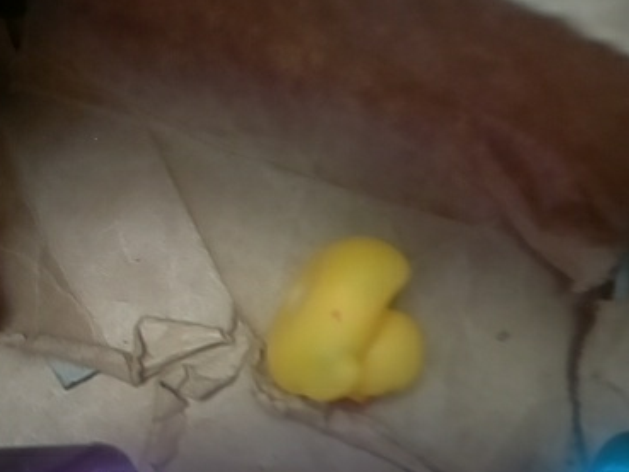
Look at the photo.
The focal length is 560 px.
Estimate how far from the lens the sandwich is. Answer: I can't see the sandwich here.
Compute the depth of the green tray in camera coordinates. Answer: There isn't a green tray in this view.
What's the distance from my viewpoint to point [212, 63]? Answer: 12.5 cm
